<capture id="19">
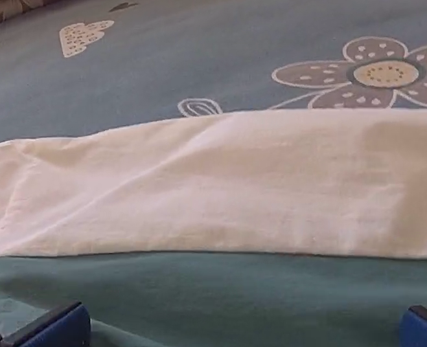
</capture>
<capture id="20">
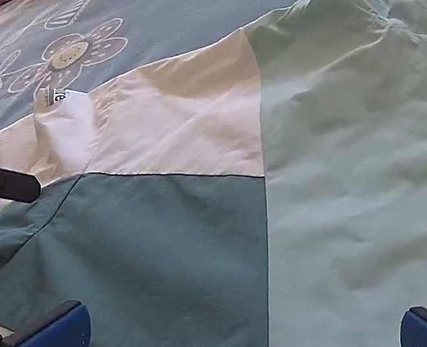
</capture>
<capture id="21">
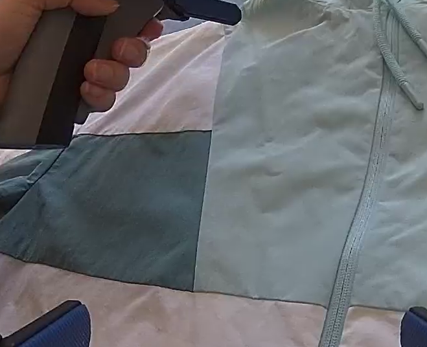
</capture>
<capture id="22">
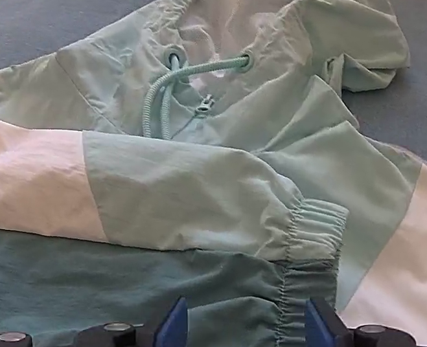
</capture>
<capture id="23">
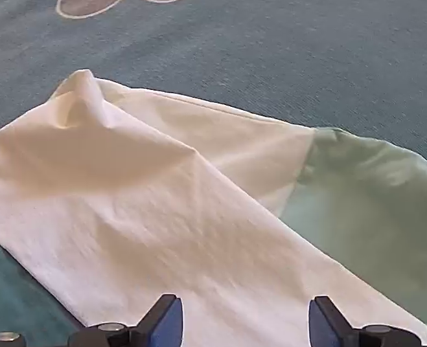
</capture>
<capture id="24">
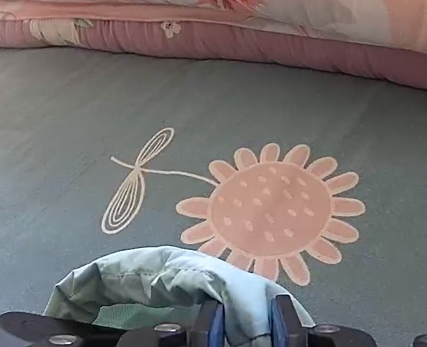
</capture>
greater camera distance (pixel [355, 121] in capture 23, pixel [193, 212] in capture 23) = pixel [355, 121] in capture 23
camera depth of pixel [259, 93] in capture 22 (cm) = 31.9
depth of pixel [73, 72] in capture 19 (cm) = 45.6
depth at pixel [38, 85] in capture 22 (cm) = 34.5
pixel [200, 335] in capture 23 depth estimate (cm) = 20.2
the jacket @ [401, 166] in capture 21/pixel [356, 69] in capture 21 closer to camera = jacket @ [401, 166] in capture 21
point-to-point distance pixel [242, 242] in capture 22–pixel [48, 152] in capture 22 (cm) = 13.1
